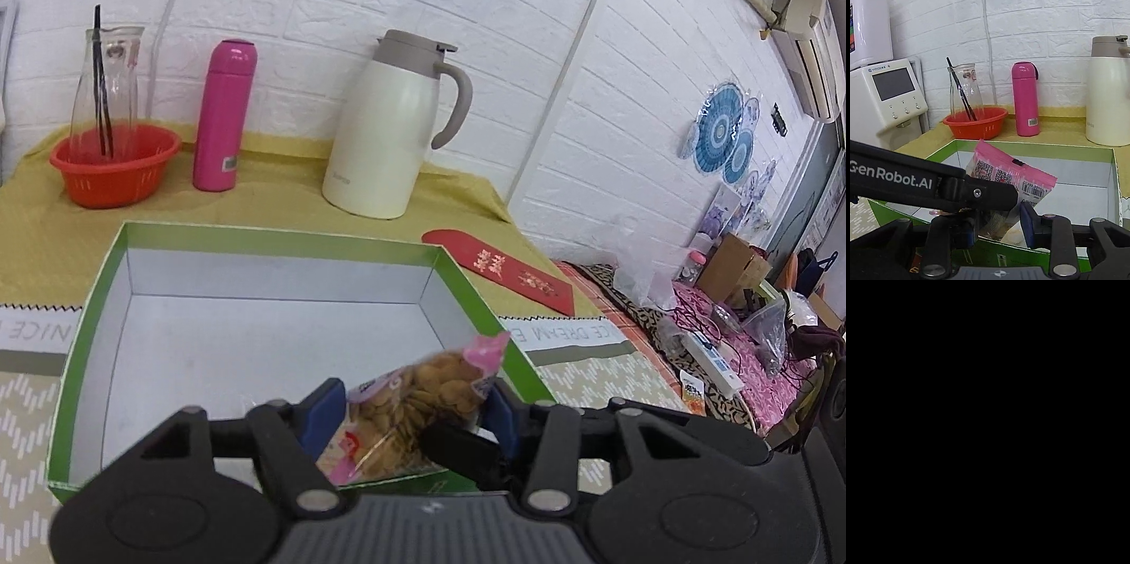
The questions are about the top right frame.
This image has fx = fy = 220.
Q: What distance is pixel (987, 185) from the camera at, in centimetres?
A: ~12.2 cm.
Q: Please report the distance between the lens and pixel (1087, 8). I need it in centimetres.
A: ~49.6 cm.
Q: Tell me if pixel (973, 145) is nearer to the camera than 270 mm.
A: No.
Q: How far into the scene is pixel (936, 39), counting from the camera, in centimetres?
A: ~73.9 cm.
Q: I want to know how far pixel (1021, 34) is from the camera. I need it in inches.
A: ~24.0 in.
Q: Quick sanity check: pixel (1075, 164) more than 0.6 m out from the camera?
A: No.
